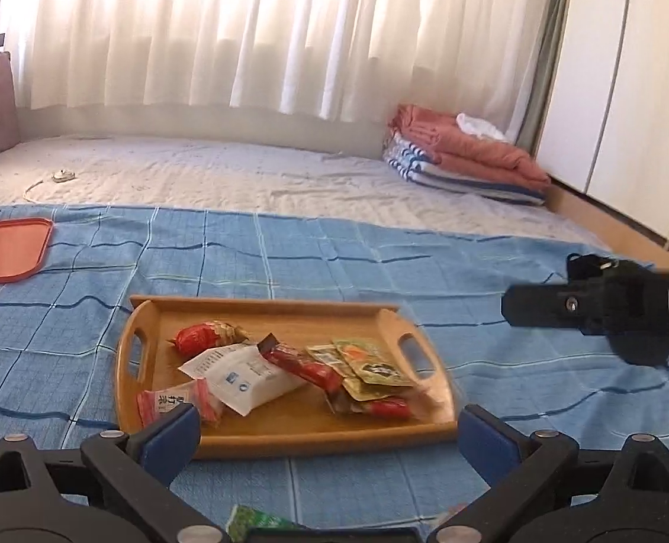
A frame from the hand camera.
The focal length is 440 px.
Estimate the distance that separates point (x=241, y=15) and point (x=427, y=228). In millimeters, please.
1087 millimeters
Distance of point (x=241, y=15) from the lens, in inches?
56.4 inches
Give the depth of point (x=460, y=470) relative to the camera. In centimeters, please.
40.6 centimeters
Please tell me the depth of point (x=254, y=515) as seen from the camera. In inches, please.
12.4 inches
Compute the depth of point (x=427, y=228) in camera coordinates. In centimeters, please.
109.1 centimeters
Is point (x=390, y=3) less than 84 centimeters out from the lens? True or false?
false
